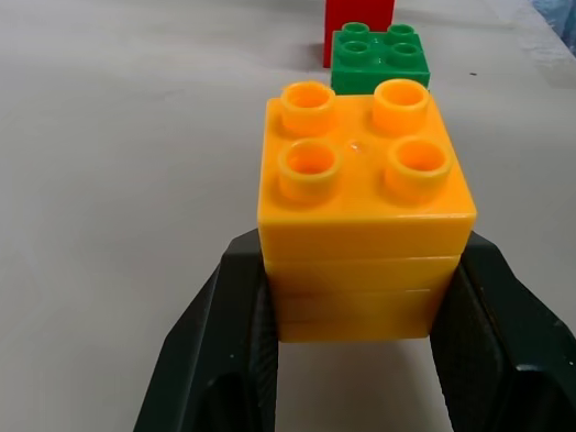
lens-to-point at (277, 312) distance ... 8.1 centimetres
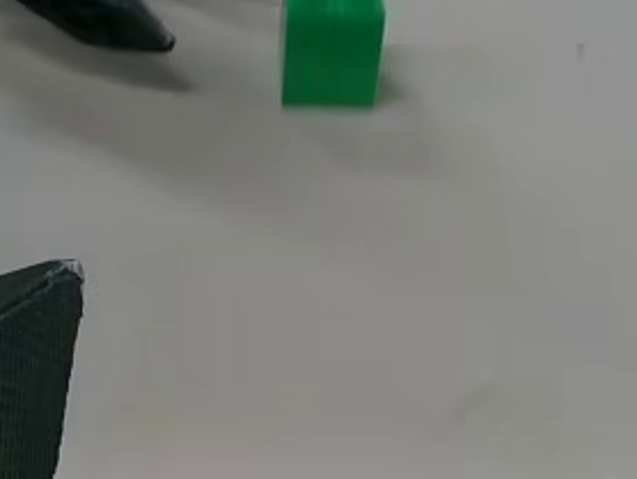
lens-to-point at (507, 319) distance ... 23.5 centimetres
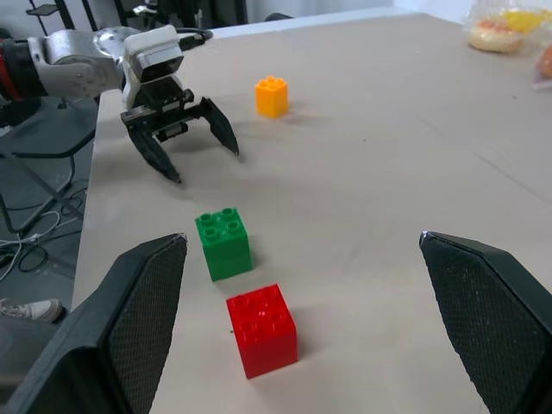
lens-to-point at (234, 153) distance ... 36.6 centimetres
